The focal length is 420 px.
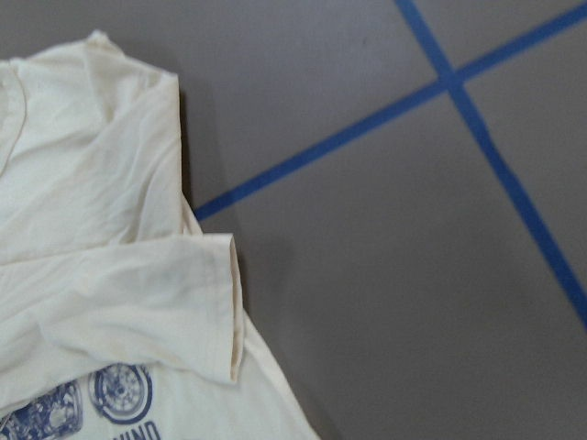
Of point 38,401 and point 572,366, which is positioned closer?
point 572,366

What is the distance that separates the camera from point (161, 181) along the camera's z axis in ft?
0.94

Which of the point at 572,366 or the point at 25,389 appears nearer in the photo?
the point at 572,366

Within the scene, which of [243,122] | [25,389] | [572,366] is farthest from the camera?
[25,389]

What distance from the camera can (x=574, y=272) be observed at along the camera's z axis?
242mm

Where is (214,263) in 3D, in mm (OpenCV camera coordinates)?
(-51, 28, 267)

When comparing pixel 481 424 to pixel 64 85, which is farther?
pixel 64 85

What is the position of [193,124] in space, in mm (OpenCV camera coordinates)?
(-73, -68, 303)

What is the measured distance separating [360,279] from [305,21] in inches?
6.97

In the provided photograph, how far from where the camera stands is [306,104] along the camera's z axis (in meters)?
0.28

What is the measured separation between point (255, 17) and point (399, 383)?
0.859 feet

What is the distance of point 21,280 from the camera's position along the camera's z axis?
1.062ft

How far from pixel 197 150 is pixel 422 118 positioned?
6.05 inches

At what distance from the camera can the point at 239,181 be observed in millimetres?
292

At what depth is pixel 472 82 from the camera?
261 mm

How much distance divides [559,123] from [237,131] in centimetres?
20.1

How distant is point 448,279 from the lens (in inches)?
10.15

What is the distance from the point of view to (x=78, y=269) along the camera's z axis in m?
0.31

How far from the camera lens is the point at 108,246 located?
30.5 cm

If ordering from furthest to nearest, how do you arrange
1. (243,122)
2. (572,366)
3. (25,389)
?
1. (25,389)
2. (243,122)
3. (572,366)

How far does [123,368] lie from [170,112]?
184 mm

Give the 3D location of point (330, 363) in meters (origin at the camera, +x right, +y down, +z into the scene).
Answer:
(0.023, 0.093, 0.271)

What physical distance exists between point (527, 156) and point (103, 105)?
29.1 centimetres
